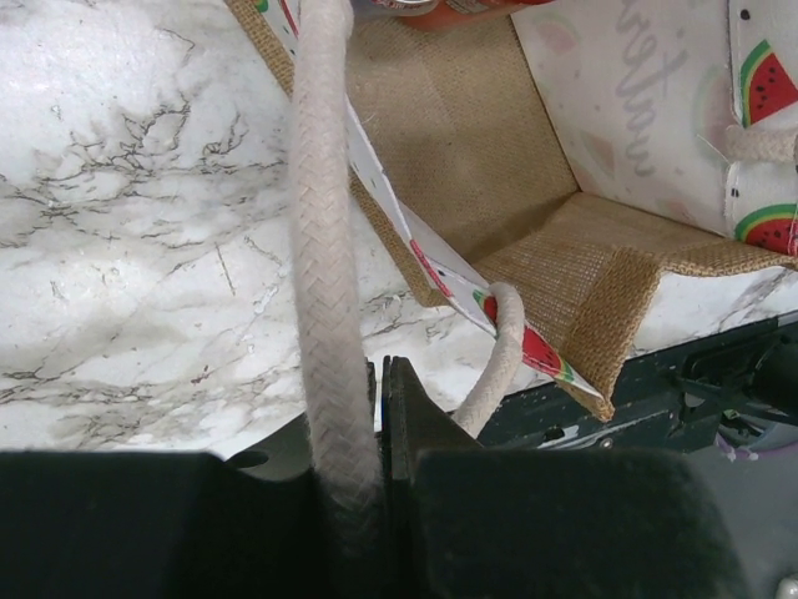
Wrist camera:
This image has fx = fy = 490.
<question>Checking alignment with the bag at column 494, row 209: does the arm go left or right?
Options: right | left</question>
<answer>right</answer>
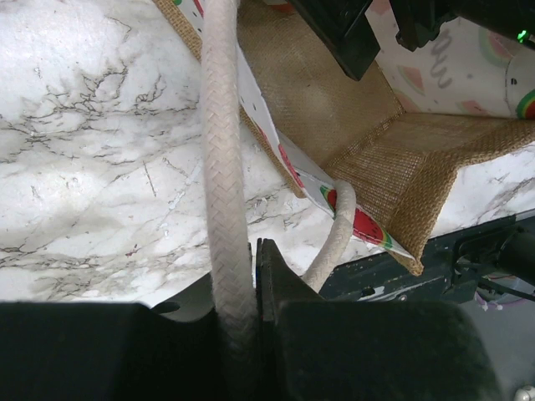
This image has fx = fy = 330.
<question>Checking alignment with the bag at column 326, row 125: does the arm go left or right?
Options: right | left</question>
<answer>right</answer>
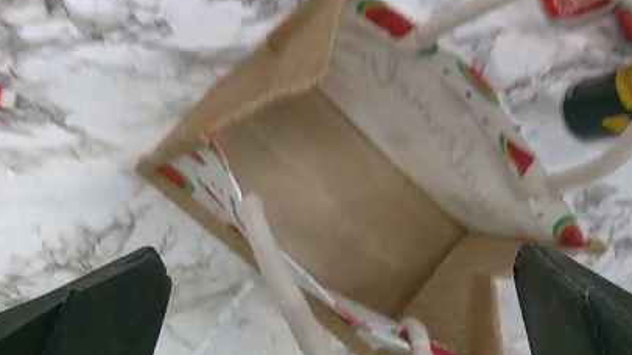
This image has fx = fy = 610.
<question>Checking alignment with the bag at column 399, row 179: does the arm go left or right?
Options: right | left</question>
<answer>right</answer>
